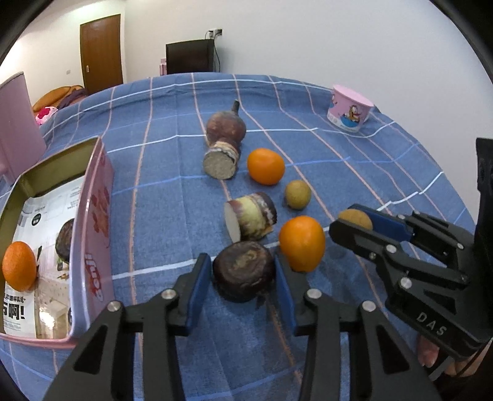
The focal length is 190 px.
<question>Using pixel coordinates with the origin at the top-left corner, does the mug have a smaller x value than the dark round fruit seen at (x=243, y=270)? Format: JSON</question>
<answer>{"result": "no"}</answer>
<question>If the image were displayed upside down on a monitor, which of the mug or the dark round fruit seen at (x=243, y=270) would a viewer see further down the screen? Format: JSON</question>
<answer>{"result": "the mug"}</answer>
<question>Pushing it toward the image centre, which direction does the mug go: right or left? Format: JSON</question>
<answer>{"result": "left"}</answer>
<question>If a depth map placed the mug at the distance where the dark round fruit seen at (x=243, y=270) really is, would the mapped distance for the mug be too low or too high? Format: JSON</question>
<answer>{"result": "too low"}</answer>
